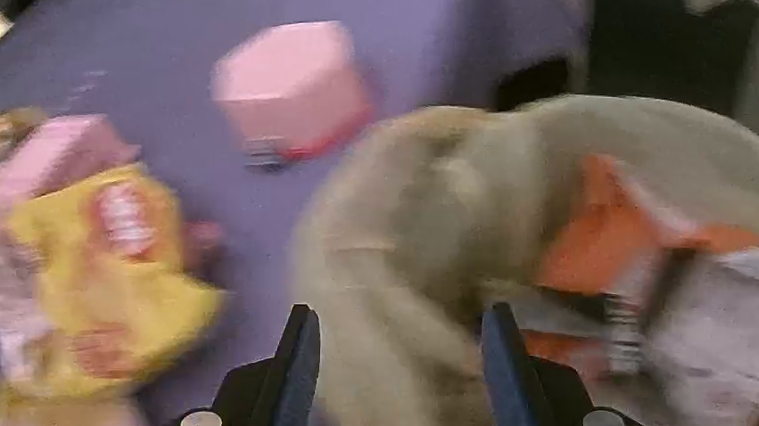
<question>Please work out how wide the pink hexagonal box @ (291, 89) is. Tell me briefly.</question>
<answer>The physical width of the pink hexagonal box @ (291, 89) comes out to 62 mm.</answer>
